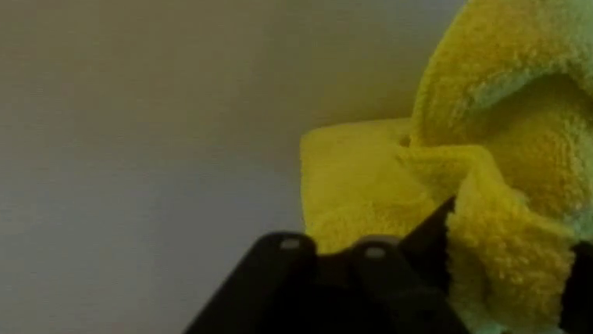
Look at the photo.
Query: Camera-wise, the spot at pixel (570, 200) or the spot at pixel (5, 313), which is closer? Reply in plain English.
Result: The spot at pixel (570, 200) is closer to the camera.
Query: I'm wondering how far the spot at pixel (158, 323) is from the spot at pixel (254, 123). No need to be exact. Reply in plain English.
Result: About 222 millimeters.
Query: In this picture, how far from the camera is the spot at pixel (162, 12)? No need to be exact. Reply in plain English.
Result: 284 millimeters or so.
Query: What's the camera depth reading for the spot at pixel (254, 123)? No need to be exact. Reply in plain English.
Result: 321 millimeters or so.
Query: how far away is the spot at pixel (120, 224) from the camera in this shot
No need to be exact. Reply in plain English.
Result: About 395 millimeters from the camera.
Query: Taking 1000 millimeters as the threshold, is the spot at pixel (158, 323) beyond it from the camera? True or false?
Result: false
